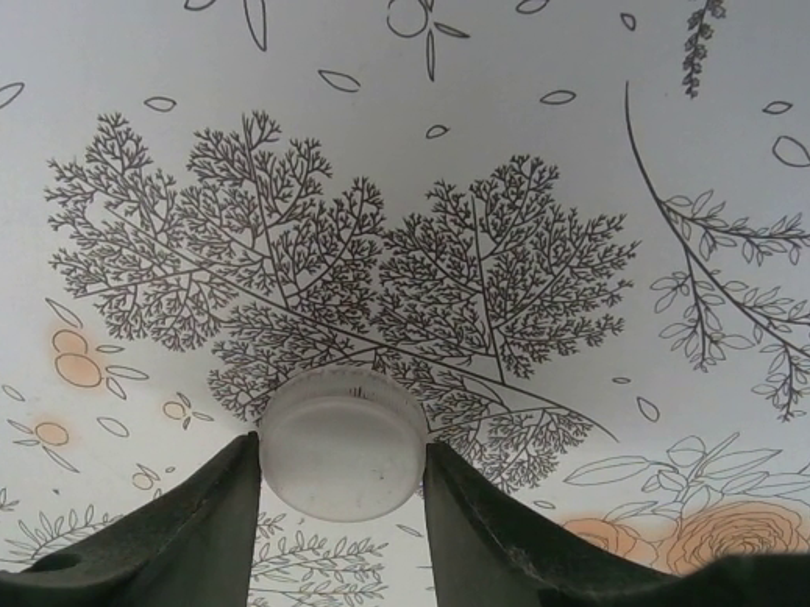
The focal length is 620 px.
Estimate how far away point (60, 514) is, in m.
0.178
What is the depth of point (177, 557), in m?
0.077
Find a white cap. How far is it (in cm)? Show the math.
Location: (345, 431)
Edges: (261, 443), (426, 443)
Span in pixels = 426 − 261 = 165 px
Real span ≈ 3.8 cm
Depth = focal length × real span ÷ span in pixels = 620 × 3.8 ÷ 165 = 14.3 cm
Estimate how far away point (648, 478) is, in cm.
15.4
